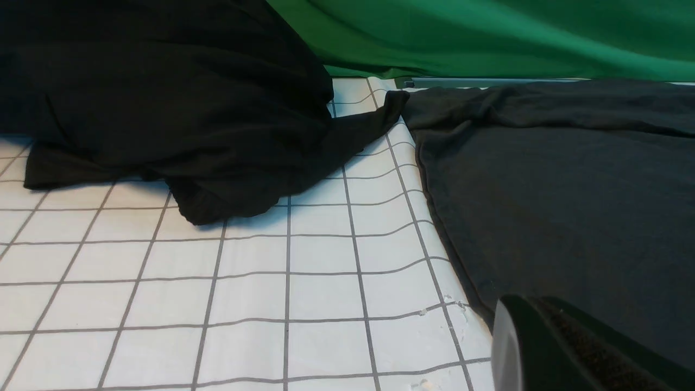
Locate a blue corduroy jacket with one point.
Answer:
Not visible
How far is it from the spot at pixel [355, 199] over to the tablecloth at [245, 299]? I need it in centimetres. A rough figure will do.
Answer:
13 cm
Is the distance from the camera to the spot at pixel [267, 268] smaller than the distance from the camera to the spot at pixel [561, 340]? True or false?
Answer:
False
